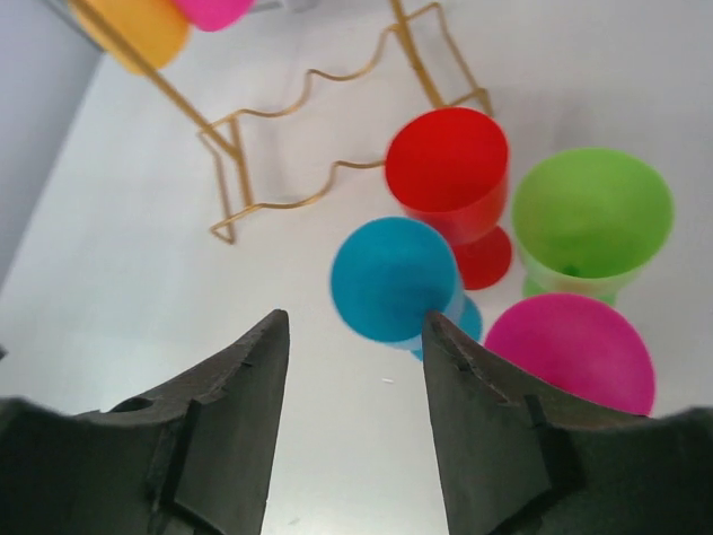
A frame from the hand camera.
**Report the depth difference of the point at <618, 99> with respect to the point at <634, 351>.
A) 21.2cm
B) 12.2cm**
A

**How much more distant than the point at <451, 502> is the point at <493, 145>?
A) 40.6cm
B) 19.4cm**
B

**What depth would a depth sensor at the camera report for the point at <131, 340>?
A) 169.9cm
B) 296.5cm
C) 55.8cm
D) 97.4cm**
C

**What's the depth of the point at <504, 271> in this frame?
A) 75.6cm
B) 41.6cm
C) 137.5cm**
B

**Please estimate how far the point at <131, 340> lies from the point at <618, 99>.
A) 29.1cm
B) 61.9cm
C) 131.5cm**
B

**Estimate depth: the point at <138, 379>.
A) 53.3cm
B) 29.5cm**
A

